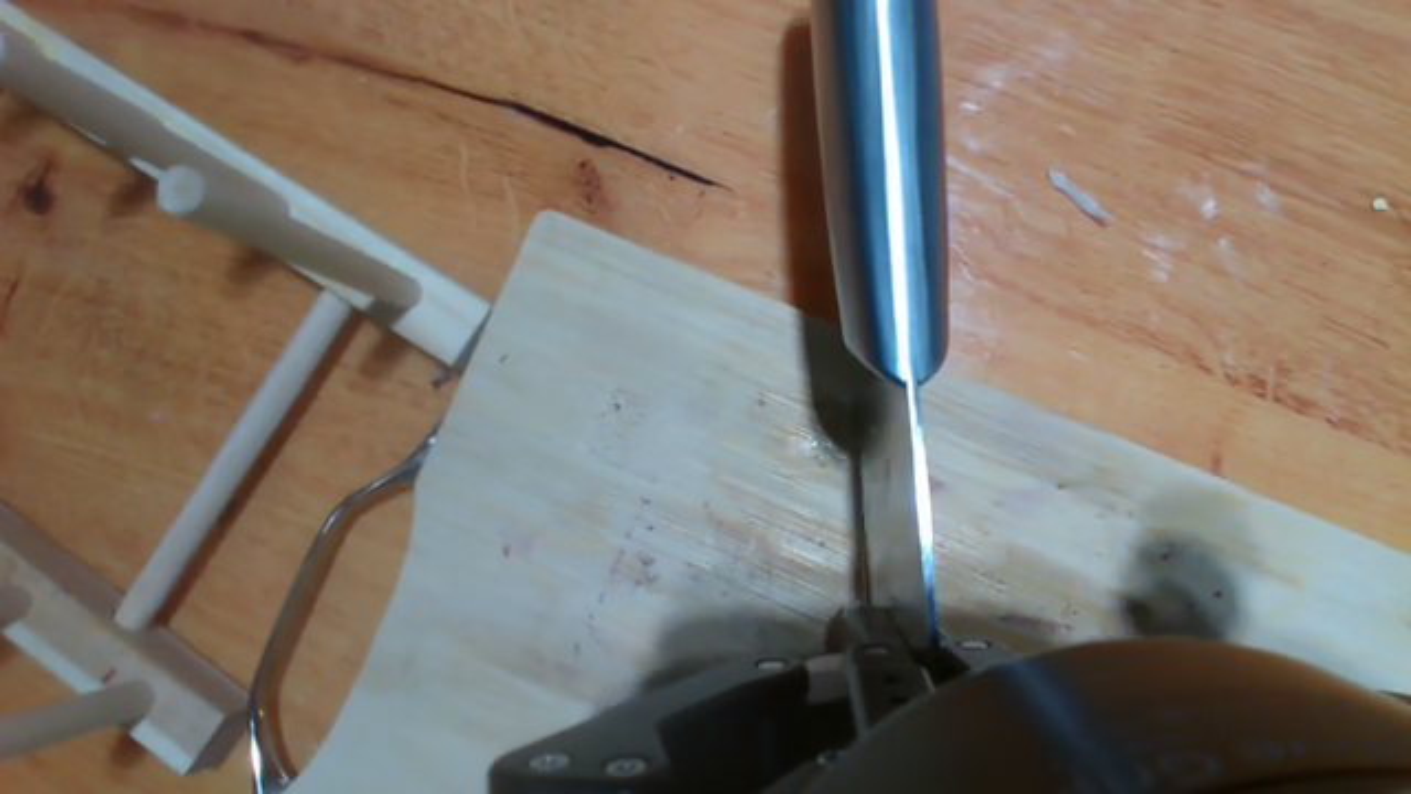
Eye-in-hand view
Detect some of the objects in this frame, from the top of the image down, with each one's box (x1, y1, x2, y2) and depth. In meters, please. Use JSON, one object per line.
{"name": "wooden dish rack", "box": [0, 0, 489, 774], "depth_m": 0.258}
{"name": "wooden cutting board", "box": [295, 214, 1411, 794], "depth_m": 0.250}

